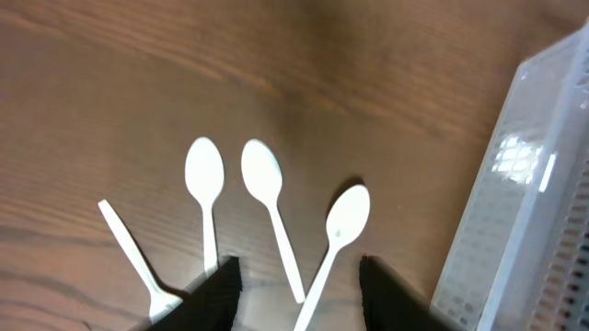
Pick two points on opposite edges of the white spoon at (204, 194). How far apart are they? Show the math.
True size: about 12.9 cm
Opposite edges: (204, 137), (204, 268)
Size in pixels = 268 - 137 = 131 px
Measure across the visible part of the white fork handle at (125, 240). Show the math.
True size: about 10.4 cm
Opposite edges: (101, 200), (157, 292)
Size in pixels = sqrt((157 - 101)^2 + (292 - 200)^2) = 108 px
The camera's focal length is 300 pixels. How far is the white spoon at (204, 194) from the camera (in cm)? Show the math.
Depth = focal length * true size / size in pixels = 300 * 12.9 / 131 = 29.5 cm
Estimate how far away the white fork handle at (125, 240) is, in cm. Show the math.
Depth = focal length * true size / size in pixels = 300 * 10.4 / 108 = 28.9 cm
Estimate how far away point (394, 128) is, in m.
0.32
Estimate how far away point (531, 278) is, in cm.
31.8
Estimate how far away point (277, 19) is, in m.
0.31
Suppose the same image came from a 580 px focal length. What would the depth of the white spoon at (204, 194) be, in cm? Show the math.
Depth = focal length * true size / size in pixels = 580 * 12.9 / 131 = 57.1 cm
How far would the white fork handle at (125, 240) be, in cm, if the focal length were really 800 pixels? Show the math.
Depth = focal length * true size / size in pixels = 800 * 10.4 / 108 = 77.0 cm
